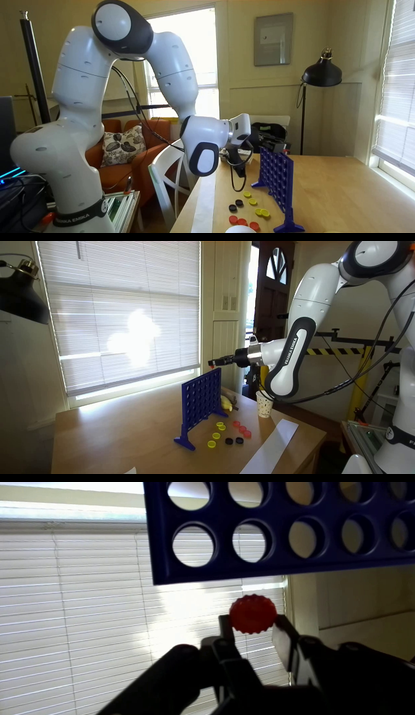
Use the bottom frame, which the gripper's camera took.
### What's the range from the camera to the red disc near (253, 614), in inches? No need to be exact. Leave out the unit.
6

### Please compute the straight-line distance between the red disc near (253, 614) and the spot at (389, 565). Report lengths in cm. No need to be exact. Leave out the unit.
10

